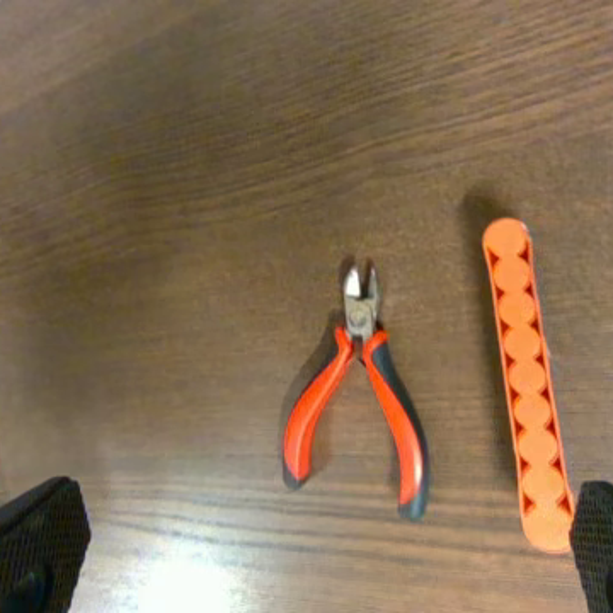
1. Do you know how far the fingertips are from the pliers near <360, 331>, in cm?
That's about 14.9cm.
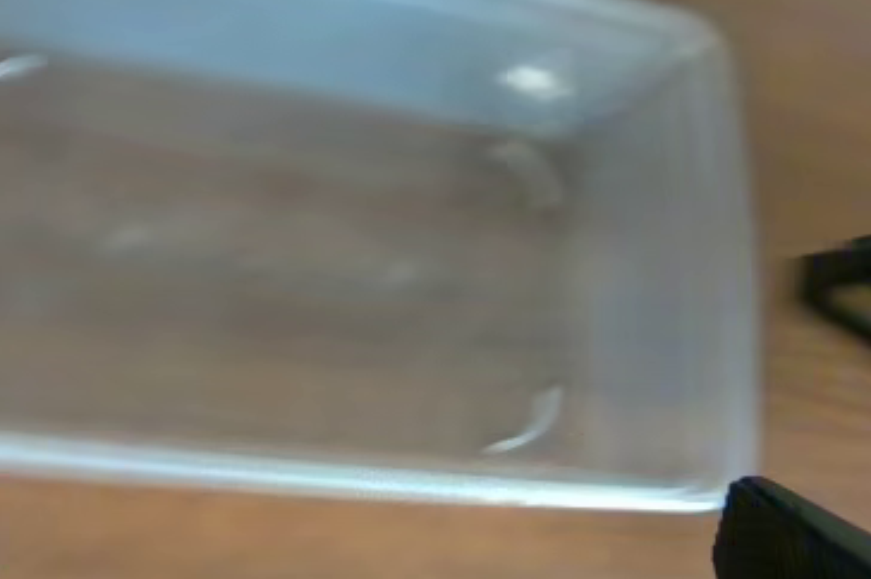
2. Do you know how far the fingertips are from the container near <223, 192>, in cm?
That's about 26.3cm.
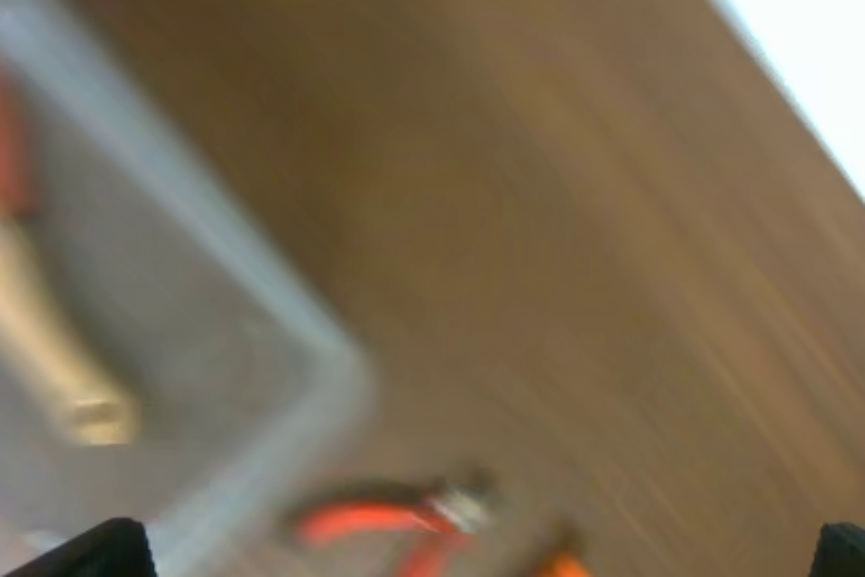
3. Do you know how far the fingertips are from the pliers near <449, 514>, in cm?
That's about 27.6cm.
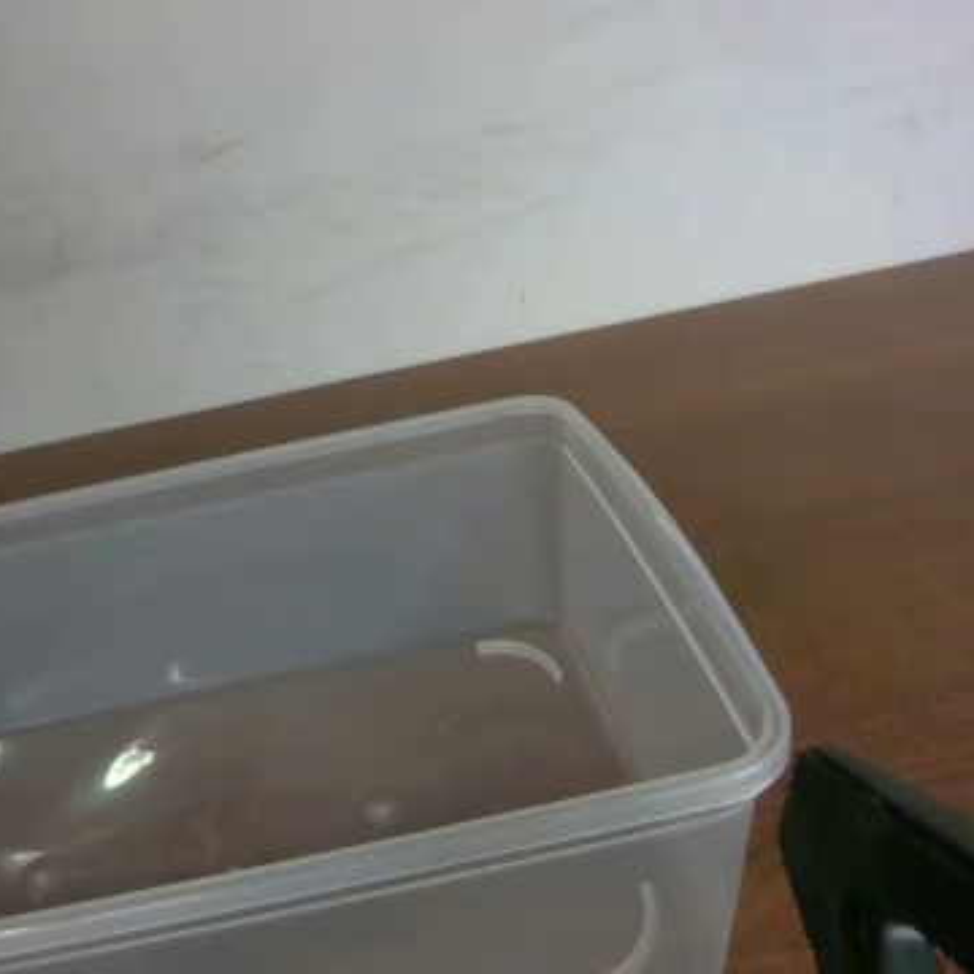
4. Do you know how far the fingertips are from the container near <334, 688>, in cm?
That's about 27.1cm.
